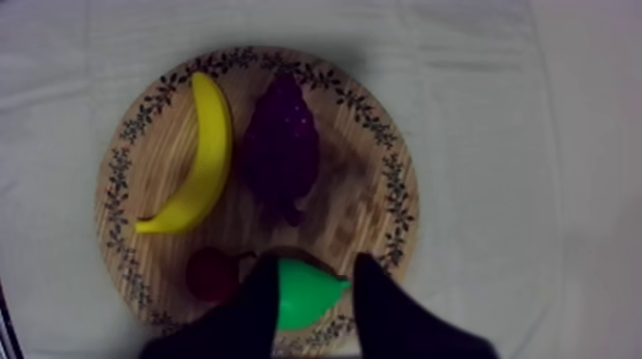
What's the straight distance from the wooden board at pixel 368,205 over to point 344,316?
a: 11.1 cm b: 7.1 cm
a: 11.1 cm
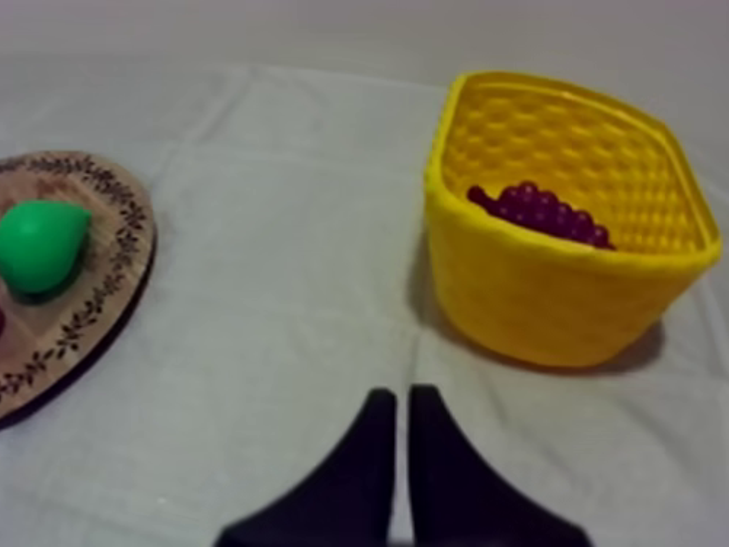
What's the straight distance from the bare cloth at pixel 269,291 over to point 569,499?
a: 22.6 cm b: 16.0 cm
a: 22.6 cm
